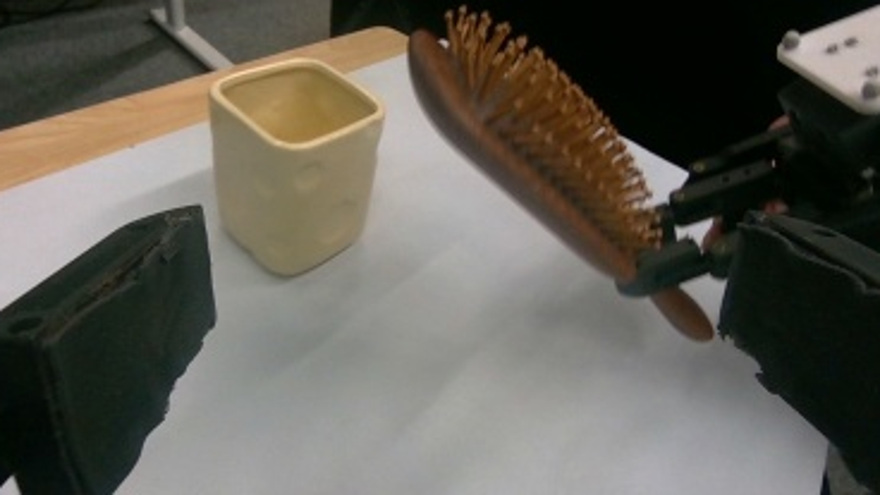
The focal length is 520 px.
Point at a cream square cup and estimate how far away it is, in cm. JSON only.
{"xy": [297, 118], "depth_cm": 35.5}
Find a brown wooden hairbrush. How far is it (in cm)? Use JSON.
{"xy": [508, 108], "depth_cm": 19.3}
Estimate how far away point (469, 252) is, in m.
0.393
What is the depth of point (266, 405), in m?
0.278
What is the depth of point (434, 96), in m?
0.193
